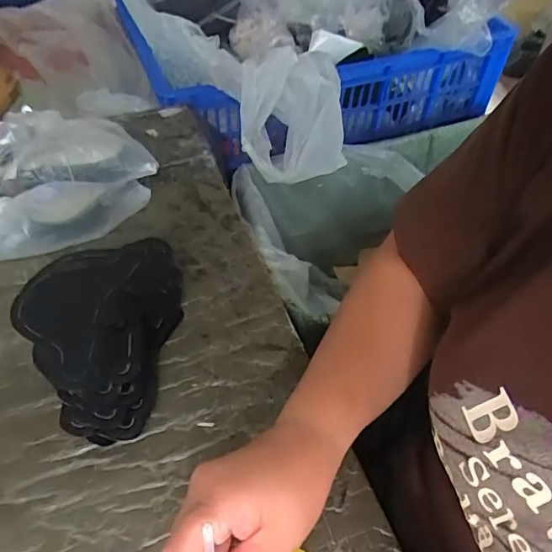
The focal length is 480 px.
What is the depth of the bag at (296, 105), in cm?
70.2
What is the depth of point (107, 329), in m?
0.376
